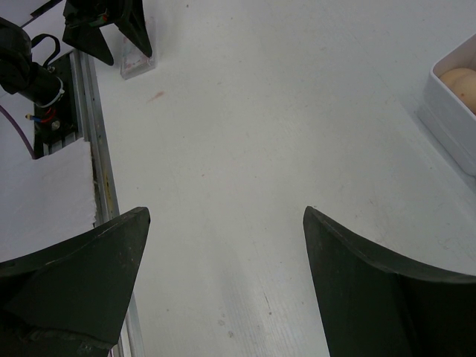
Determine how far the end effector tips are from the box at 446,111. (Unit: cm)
23.7
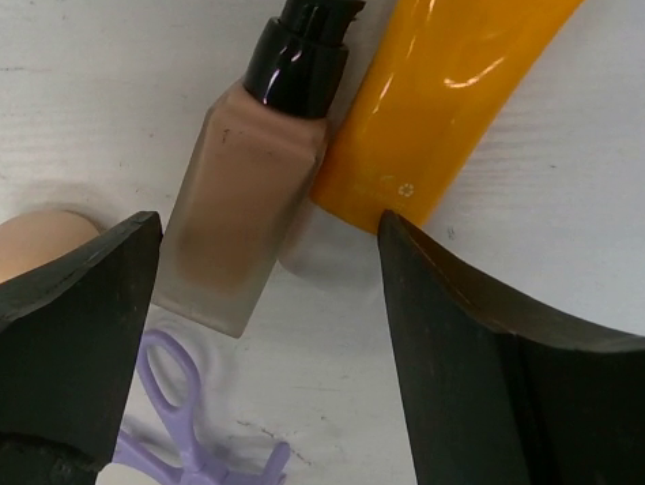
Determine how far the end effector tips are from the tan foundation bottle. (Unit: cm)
0.9
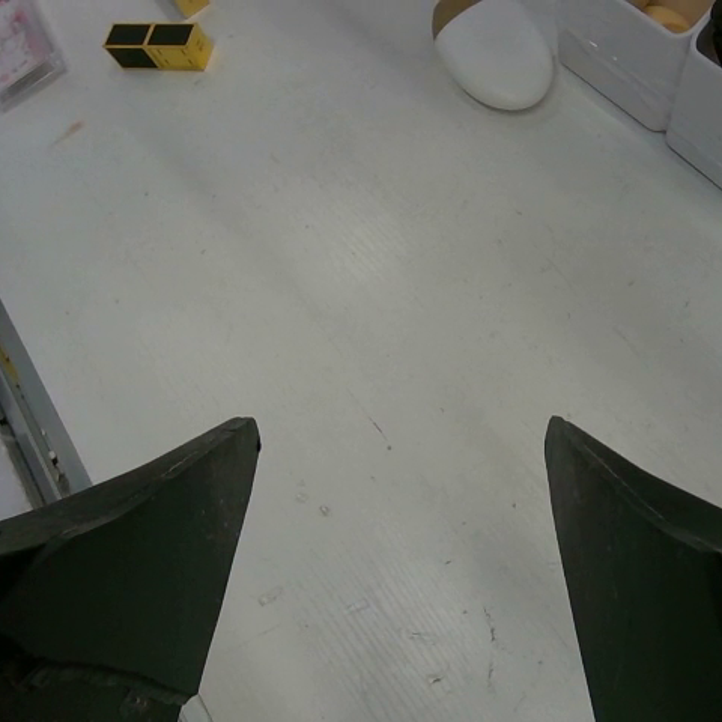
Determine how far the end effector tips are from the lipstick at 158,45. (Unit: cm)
41.2
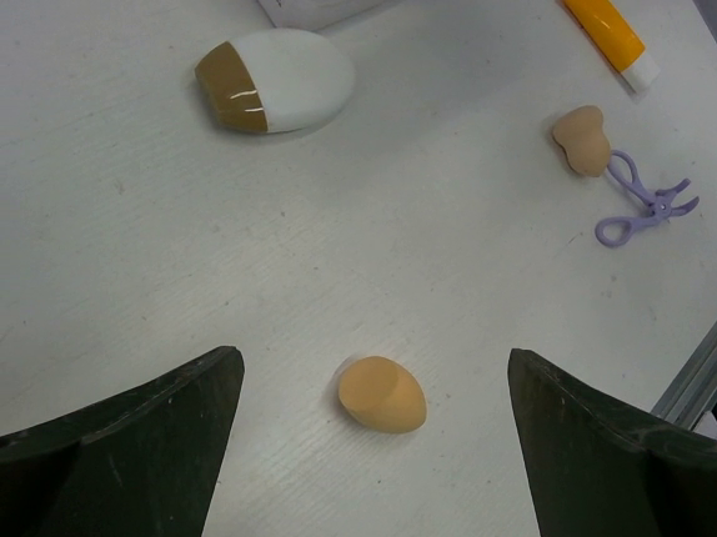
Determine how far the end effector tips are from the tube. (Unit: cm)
43.8
